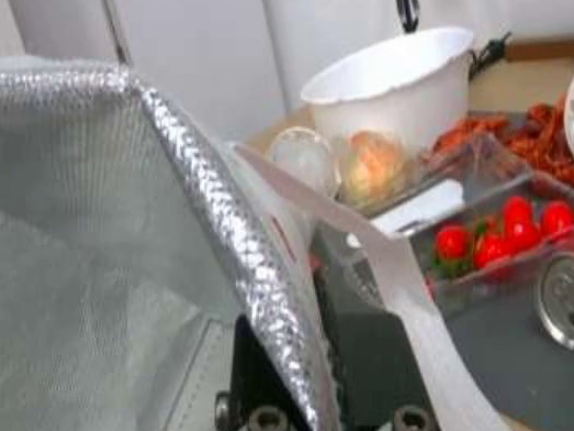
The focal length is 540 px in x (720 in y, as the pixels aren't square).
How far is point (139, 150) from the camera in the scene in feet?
0.466

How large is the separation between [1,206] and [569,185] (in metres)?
0.479

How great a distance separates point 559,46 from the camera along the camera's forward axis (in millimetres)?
856

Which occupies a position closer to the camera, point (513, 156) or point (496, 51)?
point (513, 156)

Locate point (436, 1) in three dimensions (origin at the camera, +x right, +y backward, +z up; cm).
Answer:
(28.0, -105.0, 30.0)

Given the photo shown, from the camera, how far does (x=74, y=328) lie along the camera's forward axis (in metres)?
0.178

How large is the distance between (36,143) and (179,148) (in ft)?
0.159

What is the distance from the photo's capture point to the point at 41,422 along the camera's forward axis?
0.177m

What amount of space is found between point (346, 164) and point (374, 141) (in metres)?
0.037

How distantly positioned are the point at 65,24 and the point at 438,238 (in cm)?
111.3

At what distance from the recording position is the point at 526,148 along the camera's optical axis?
56.2 cm

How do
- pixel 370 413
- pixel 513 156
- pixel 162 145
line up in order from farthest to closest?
pixel 513 156, pixel 162 145, pixel 370 413

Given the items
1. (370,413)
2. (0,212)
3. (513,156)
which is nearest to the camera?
(370,413)

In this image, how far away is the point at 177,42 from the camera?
51.37 inches

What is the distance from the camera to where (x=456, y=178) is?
1.895 ft

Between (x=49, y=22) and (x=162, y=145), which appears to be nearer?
(x=162, y=145)

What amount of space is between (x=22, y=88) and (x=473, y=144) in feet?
1.746

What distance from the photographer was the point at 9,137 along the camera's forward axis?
0.477 ft

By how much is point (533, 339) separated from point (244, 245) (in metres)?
0.332

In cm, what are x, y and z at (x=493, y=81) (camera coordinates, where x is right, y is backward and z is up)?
(31.4, -84.6, 15.1)

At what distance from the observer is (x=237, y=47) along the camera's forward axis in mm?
1394

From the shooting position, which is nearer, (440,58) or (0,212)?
(0,212)

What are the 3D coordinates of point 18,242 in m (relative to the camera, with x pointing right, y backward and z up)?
(-0.088, -0.170, -0.007)
